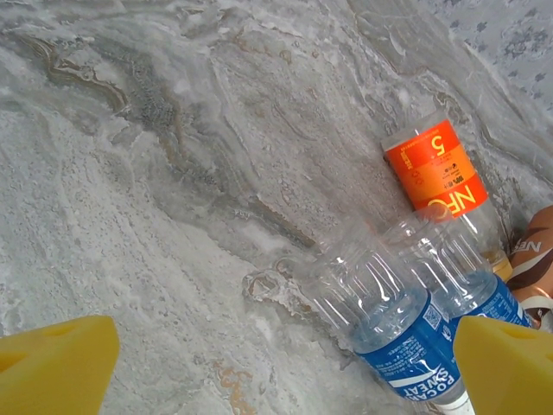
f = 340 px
**Would you disagree or agree with calling it a mistake to say the brown bottle near [531, 259] is left of the gripper from the camera's view?**
agree

**In a NumPy image array indexed as img[row, col] with row 0 at the top, is the row index of the brown bottle near [531, 259] larger than that of the orange-labelled bottle near [441, 178]?**
yes

**Which edge of the photo, right or left, is the orange-labelled bottle near [441, 178] nearer to?**
right

**If I flick the orange-labelled bottle near [441, 178] sideways toward whichever left-or-right border of the image is closest, does it go left or right?**
right

